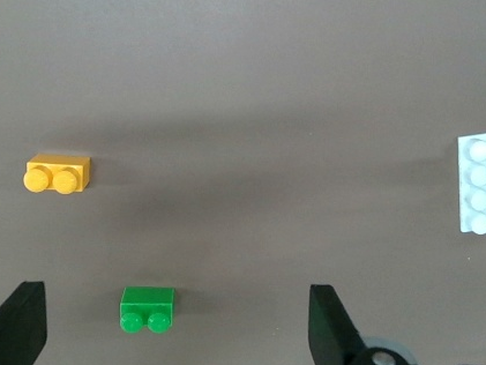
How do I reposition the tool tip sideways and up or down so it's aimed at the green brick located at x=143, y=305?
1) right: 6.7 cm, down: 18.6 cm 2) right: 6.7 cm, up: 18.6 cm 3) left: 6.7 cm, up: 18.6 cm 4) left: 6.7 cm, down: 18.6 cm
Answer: 4
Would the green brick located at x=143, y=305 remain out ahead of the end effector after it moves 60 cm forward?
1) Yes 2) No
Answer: 2
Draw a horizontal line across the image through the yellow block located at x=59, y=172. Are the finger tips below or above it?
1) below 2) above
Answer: 1
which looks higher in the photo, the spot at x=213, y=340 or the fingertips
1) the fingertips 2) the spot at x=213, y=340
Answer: 1
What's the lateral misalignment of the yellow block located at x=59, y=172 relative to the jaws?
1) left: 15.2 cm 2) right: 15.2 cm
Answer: 1
